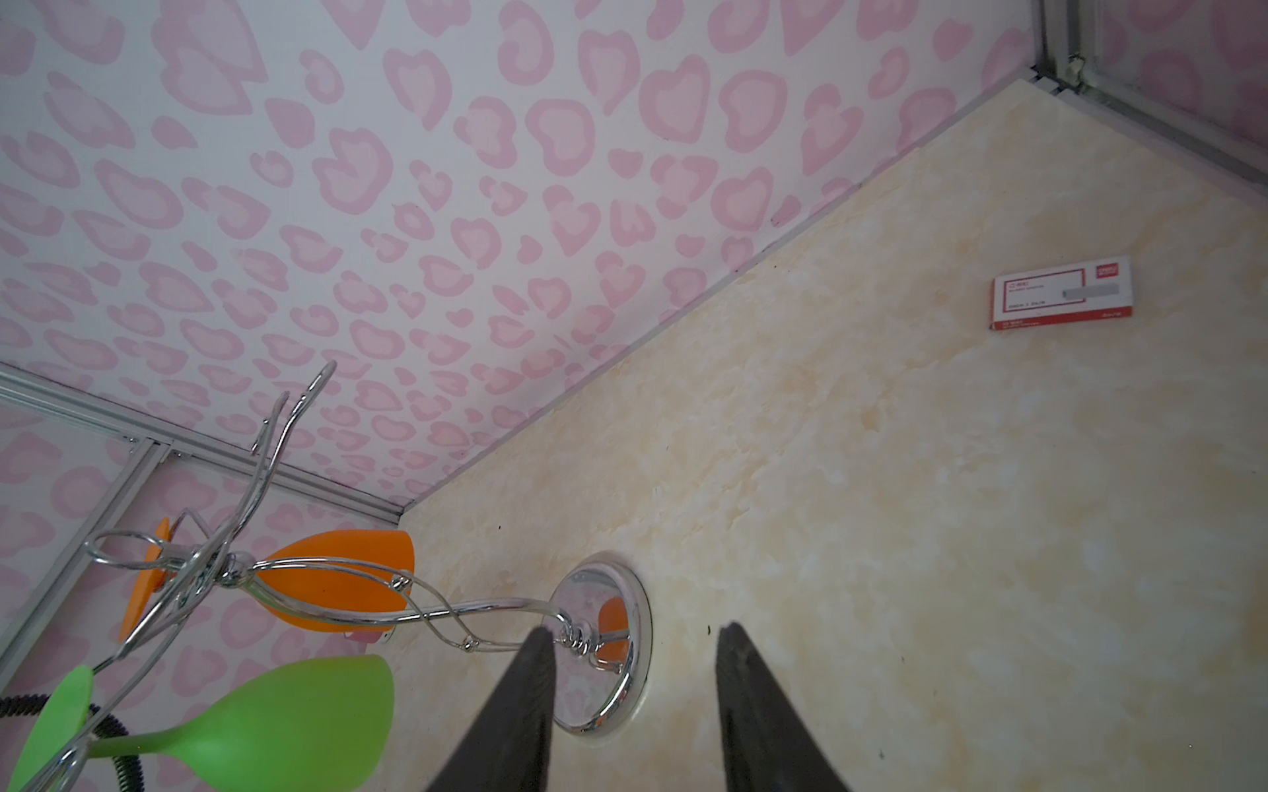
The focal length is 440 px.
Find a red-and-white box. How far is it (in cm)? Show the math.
Pixel: (1076, 292)
Edges: (1057, 266), (1063, 322)
Apparent span = √((1063 − 1057)² + (322 − 266)²) = 56 px
Real span ≈ 4.0 cm
Distance = focal length × real span ÷ apparent span = 440 × 4.0 ÷ 56 = 31.4 cm
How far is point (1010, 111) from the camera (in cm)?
40.4
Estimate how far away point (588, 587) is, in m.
0.46
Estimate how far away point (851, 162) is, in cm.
49.4
